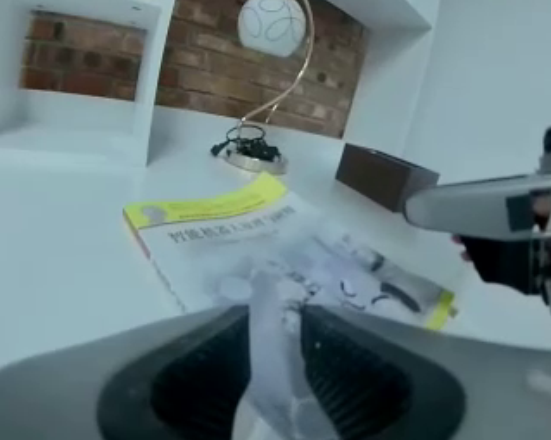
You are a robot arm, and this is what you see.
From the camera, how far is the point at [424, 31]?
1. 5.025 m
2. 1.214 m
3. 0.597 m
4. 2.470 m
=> 3. 0.597 m
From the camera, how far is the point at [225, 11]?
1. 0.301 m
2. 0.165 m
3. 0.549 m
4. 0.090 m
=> 3. 0.549 m
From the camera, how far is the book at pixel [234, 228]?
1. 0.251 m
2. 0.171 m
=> 1. 0.251 m
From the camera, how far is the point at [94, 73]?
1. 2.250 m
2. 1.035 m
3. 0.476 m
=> 3. 0.476 m
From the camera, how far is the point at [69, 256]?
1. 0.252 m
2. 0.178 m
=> 2. 0.178 m
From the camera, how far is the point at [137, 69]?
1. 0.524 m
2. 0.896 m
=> 1. 0.524 m
